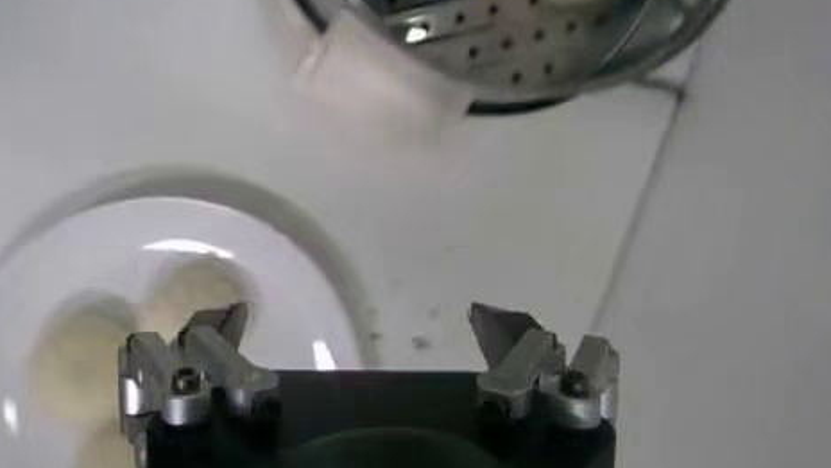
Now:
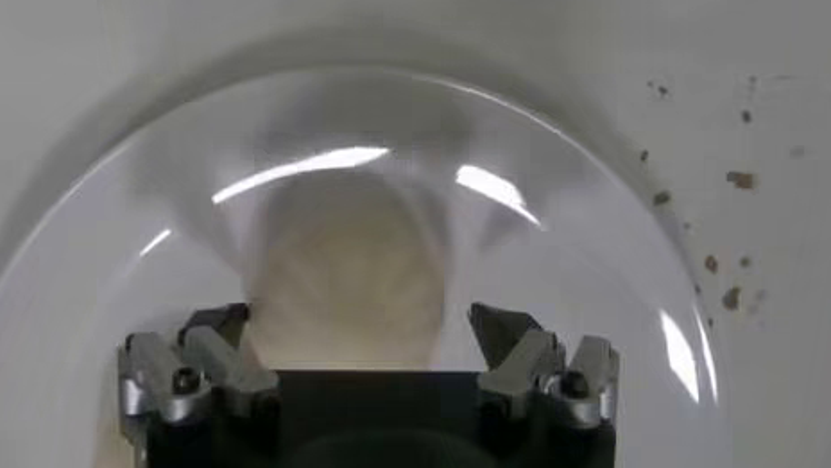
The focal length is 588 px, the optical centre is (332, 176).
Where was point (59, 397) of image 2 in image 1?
[27, 310]
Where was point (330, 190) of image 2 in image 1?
[206, 263]
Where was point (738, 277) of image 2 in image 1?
hidden
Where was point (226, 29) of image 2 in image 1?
[191, 164]
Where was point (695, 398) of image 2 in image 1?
hidden
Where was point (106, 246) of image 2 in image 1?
[87, 245]
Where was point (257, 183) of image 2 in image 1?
[172, 245]
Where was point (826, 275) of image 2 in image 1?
hidden
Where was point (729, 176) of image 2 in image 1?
[414, 338]
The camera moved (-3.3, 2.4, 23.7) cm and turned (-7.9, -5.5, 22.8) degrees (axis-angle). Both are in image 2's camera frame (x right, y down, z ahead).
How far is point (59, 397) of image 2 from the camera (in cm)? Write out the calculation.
Match in image 1: (27, 310)
Lens distortion: small
Corrected for the turn = (27, 310) rotated by (7.9, 5.5, -22.8) degrees = (157, 314)
Shift in x = 157 - 59 = 98 px
Pixels from centre = 157 - 332 = -175 px
Depth = (focal length · move right - pixels from centre · move ahead) / shift = (588 · (-3.3) - (-175) · 23.7) / 98 = (-1940.4 - (-4147.5)) / 98 = 2207.1 / 98 = 22.5 cm
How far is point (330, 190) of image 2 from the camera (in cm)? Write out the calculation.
Match in image 1: (206, 263)
Lens distortion: small
Corrected for the turn = (206, 263) rotated by (7.9, 5.5, -22.8) degrees = (291, 212)
Shift in x = 291 - 330 = -39 px
Pixels from centre = 291 - 332 = -41 px
Depth = (focal length · move right - pixels from centre · move ahead) / shift = (588 · (-3.3) - (-41) · 23.7) / (-39) = (-1940.4 - (-971.7)) / (-39) = -968.7 / (-39) = 24.8 cm
